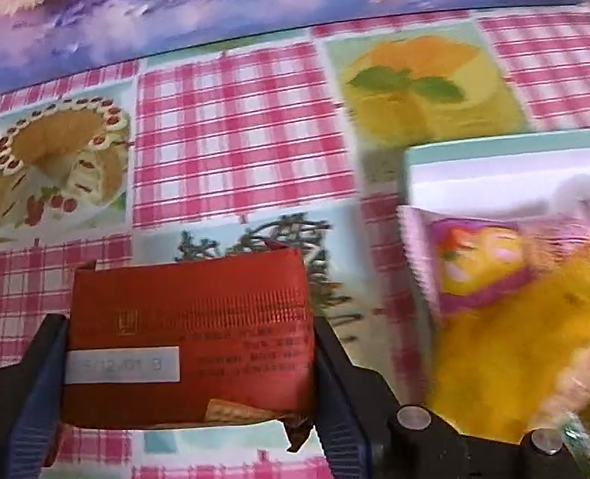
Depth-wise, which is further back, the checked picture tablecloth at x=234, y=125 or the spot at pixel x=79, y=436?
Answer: checked picture tablecloth at x=234, y=125
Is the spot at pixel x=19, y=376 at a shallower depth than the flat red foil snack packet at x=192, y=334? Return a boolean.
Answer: true
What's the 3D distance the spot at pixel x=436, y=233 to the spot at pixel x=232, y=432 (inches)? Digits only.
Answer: 4.8
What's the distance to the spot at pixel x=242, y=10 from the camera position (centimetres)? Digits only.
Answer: 28.9
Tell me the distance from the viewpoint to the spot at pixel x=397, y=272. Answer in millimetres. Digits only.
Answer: 228
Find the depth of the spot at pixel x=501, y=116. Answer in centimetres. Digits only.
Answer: 26.2
